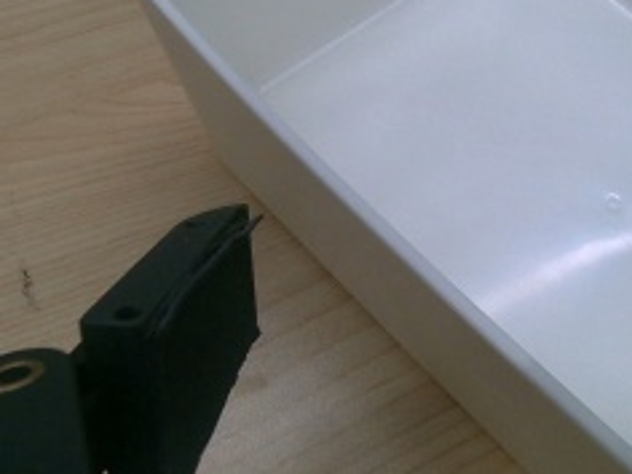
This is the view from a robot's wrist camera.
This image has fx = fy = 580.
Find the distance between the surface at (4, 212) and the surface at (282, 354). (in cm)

They're about 10.7 cm apart.

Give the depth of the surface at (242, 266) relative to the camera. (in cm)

Its depth is about 9.3 cm.

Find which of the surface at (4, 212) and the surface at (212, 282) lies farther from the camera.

The surface at (4, 212) is deeper.

